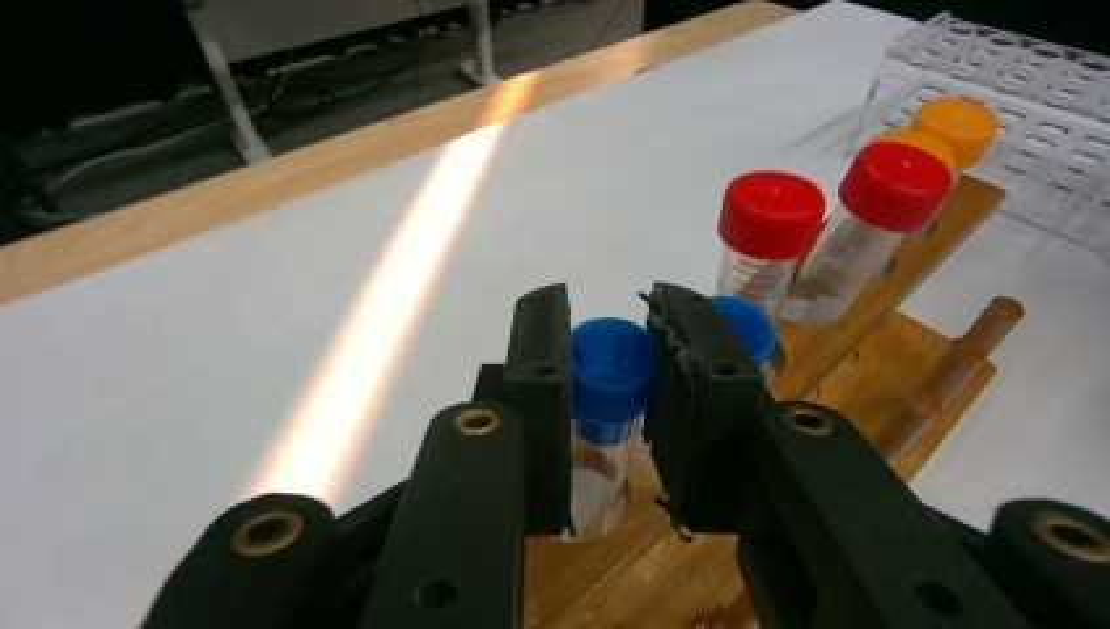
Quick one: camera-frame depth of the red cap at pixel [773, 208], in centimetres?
It's about 12 cm away.
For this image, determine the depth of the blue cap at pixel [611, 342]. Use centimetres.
I'd say 9 cm.
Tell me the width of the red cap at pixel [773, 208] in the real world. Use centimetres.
2 cm wide.
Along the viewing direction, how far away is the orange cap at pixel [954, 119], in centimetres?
The camera is 16 cm from the orange cap at pixel [954, 119].
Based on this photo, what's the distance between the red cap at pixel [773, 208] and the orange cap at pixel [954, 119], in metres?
I'd say 0.08 m.
